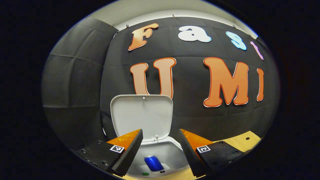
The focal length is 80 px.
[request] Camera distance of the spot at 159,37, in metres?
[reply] About 0.435 metres.
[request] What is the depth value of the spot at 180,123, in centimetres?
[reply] About 46.2 centimetres.
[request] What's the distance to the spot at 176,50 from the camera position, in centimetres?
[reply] About 40.5 centimetres.
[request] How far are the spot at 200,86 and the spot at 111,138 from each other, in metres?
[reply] About 0.871 metres.
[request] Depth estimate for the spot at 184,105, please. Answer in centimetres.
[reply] About 43.4 centimetres.
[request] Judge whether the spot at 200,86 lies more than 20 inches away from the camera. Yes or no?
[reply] No.
